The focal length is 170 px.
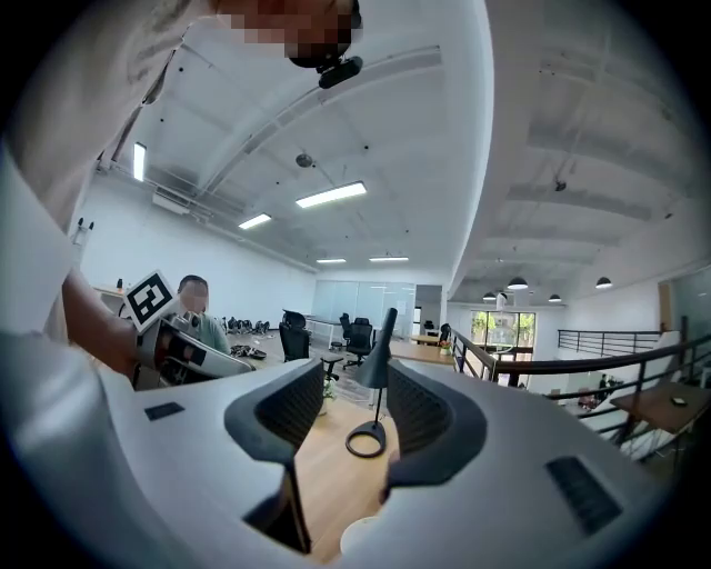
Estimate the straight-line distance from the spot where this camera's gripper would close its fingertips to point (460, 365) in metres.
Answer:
2.50

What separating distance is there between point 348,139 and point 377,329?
5.06 meters

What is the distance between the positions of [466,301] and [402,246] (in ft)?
9.70

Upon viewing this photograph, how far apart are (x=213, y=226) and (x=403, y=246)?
5.79 meters

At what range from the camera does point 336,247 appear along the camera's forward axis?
6.48m

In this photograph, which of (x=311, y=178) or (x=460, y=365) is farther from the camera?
(x=311, y=178)

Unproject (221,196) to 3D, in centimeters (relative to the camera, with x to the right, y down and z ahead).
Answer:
(-353.7, -218.2, 332.9)

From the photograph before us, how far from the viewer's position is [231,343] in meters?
3.30

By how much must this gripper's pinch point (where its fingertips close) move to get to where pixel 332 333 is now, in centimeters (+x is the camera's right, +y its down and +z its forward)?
(-78.0, 163.7, 492.4)

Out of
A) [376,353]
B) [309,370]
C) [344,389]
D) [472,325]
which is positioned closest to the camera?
[309,370]

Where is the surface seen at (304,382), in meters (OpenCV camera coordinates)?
(-0.027, 0.052, 0.074)

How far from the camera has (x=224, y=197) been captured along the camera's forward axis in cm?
340.2

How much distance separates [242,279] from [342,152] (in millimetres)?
4549

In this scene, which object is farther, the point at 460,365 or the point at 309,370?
the point at 460,365

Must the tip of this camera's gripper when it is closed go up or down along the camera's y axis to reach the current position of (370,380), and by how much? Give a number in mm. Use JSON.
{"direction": "down", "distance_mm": 259}

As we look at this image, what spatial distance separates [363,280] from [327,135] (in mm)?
4624

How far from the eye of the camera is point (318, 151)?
89.51 inches

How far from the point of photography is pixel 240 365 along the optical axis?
6.40 inches

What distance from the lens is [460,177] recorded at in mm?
2327

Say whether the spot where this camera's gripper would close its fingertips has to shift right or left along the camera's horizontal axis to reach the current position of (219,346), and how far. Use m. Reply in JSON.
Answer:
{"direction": "left", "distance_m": 0.924}

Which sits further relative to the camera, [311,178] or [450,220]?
[450,220]

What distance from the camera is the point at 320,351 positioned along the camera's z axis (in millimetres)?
4136

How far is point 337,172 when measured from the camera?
2739 mm

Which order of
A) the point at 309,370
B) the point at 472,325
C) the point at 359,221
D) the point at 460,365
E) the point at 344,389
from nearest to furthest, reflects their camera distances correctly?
the point at 309,370
the point at 460,365
the point at 344,389
the point at 359,221
the point at 472,325

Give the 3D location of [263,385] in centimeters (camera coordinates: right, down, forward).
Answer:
(-3.9, 4.3, 5.6)

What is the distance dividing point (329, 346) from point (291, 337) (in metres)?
3.51

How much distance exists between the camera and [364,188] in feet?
6.68
